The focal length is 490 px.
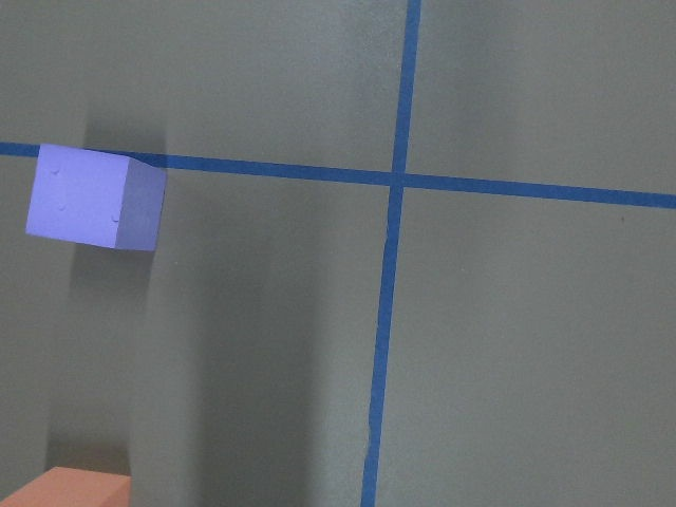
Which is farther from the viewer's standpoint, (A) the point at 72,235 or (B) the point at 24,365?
(B) the point at 24,365

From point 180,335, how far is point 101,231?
3.89 inches

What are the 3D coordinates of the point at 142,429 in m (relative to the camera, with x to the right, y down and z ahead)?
(-0.147, 0.133, 0.365)

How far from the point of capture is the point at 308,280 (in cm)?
36.1

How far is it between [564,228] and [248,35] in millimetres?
275

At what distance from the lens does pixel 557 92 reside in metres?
0.35

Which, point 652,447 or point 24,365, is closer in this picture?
point 652,447

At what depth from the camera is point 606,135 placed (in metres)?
0.35

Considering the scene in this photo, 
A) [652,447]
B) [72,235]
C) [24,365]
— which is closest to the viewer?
[72,235]

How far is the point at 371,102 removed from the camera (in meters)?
0.36

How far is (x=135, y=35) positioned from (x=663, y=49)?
39.3 cm

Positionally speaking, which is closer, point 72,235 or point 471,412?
point 72,235

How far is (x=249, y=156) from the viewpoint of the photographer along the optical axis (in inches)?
14.43

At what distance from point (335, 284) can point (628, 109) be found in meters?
0.25

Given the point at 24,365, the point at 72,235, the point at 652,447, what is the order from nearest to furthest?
1. the point at 72,235
2. the point at 652,447
3. the point at 24,365

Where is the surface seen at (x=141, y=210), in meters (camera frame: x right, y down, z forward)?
(-0.137, -0.028, 0.337)

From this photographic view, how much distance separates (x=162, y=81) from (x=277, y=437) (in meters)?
0.28

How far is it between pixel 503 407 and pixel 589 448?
6.7 cm

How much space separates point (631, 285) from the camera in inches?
13.69

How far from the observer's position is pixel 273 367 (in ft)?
1.18

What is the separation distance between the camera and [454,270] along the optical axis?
355 mm

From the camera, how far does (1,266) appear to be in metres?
0.38

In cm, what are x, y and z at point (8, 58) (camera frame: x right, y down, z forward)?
(-25.8, -15.1, 38.0)
